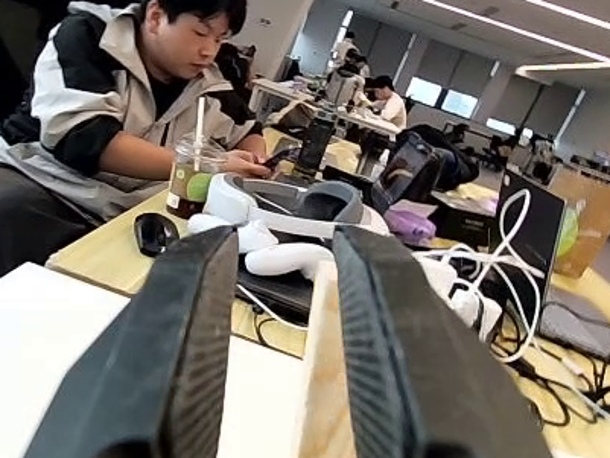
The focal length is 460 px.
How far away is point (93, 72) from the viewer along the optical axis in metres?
0.946

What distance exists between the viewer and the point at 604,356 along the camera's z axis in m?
0.832

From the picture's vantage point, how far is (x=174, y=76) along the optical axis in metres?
1.041

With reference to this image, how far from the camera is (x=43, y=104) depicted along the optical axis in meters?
0.925

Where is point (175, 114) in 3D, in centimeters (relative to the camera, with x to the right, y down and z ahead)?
(-30.5, -26.9, 107.1)

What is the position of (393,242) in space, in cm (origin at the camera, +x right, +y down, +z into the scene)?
(1.6, 0.2, 8.3)

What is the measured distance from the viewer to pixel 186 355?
60 millimetres

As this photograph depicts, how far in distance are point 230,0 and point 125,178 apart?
0.448 meters

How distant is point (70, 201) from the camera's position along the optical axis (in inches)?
37.53

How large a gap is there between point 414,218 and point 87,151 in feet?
2.442

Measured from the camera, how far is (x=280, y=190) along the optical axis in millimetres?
903

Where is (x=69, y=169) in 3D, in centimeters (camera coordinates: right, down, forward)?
(-50.0, -12.6, 95.7)

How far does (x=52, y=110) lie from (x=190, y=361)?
1.017m

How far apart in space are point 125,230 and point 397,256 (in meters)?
0.697

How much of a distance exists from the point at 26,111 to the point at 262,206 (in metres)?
0.576

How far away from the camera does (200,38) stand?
983 millimetres

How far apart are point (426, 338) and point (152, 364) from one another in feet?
0.117

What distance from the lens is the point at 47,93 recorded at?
0.931 m

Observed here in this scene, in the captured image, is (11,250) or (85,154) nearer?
(11,250)
